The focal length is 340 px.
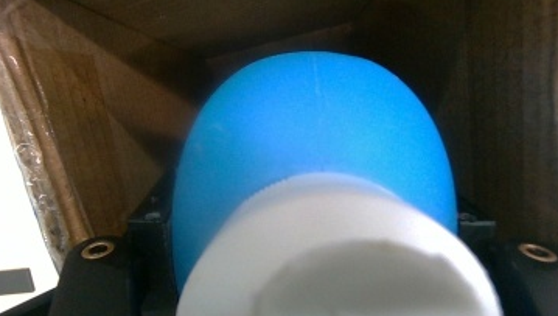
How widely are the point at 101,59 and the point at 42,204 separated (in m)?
0.042

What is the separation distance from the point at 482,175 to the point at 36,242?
30.4 centimetres

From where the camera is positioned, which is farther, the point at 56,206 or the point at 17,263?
the point at 17,263

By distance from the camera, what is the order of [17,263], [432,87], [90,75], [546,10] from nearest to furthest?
1. [546,10]
2. [90,75]
3. [432,87]
4. [17,263]

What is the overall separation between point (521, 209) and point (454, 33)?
0.153 ft

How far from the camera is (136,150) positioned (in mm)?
89

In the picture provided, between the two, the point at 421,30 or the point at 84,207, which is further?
the point at 421,30

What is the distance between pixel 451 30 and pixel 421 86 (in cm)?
2.4

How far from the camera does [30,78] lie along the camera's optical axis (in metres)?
0.061

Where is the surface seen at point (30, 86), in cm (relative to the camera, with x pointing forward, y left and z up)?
(6.0, 4.6, 1.3)

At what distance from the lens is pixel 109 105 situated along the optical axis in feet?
0.285

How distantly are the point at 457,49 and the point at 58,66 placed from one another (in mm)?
95

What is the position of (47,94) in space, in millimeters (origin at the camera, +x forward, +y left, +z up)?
(65, 46, 13)

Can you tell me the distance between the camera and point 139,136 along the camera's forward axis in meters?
0.092

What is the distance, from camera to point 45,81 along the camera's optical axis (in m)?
0.065

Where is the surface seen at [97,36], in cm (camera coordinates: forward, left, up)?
(8.5, 4.7, 3.1)

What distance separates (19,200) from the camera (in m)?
0.252

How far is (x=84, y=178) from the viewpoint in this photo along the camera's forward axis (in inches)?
2.85

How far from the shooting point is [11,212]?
9.98 inches

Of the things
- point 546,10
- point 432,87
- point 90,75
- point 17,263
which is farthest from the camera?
point 17,263

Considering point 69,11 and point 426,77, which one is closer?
point 69,11

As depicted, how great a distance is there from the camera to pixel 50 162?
0.063 m
